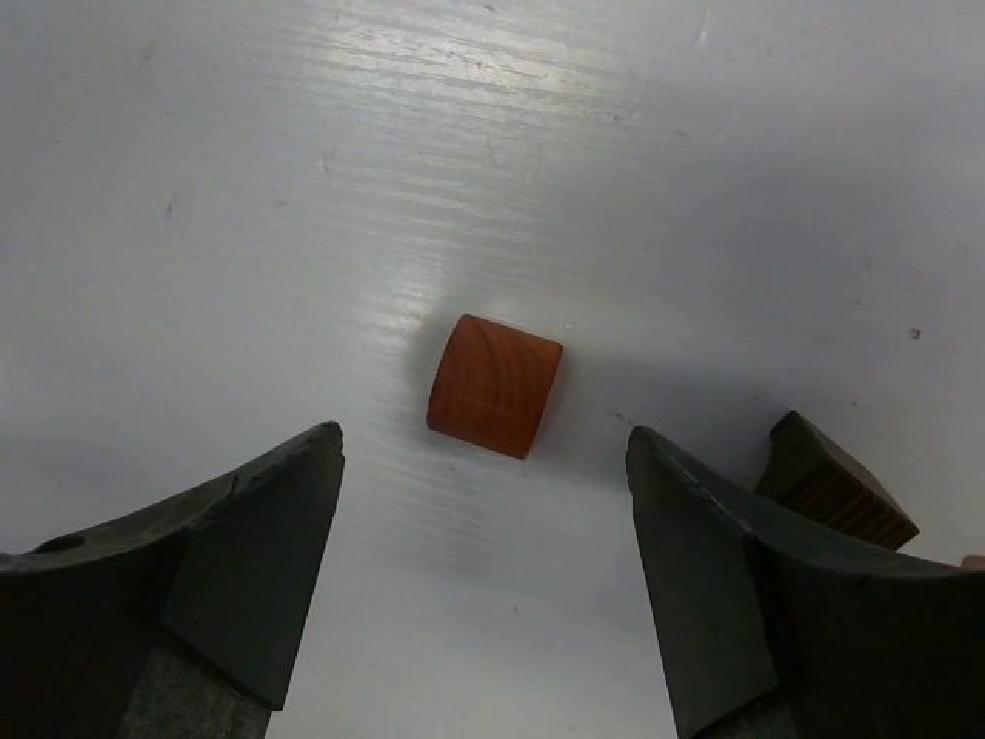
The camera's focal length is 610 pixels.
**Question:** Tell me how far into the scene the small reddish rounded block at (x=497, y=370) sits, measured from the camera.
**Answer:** around 161 mm

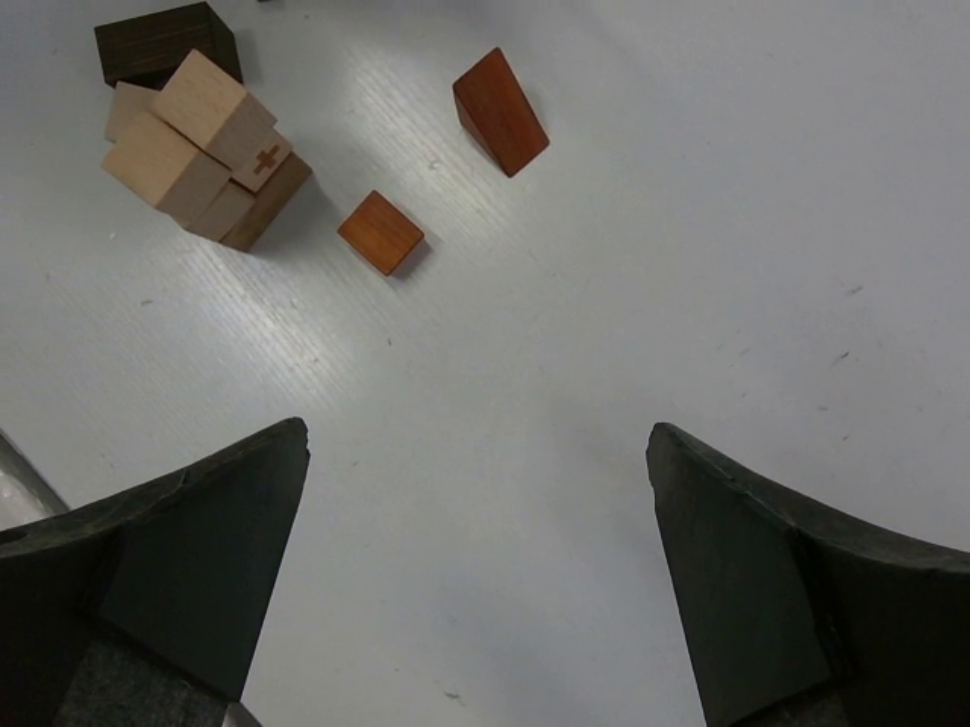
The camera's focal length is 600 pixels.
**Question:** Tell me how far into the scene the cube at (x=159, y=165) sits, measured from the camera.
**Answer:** around 236 mm

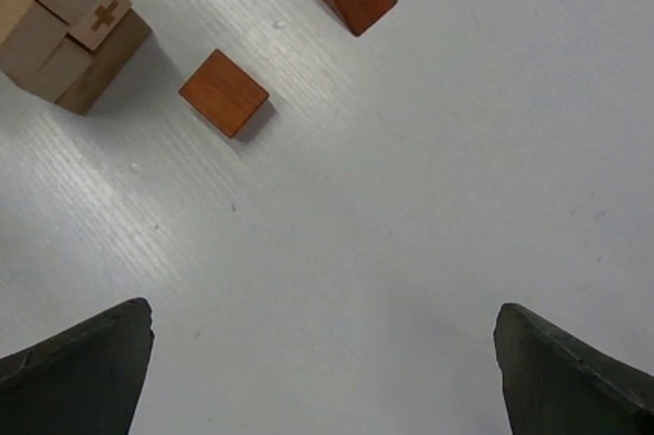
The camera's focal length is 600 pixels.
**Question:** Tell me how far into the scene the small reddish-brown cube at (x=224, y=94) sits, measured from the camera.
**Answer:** around 297 mm

